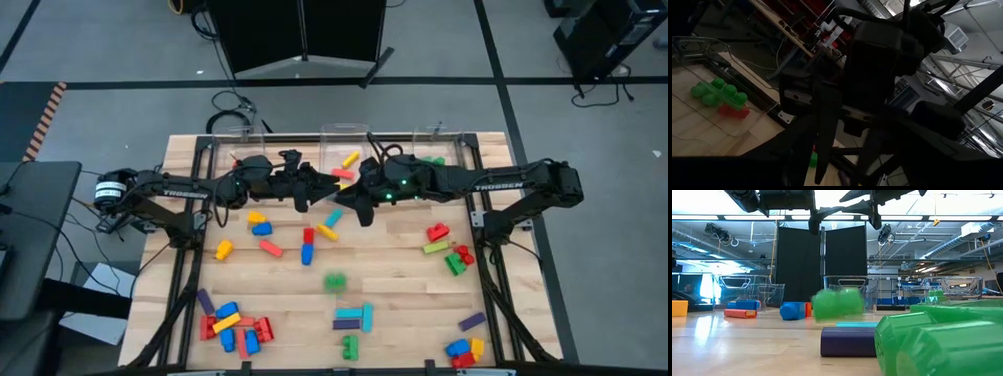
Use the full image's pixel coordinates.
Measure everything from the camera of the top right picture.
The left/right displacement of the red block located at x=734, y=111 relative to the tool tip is 0.282 m left.
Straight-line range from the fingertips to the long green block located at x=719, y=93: 0.435 m.
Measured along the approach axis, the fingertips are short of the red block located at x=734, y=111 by 0.295 m.
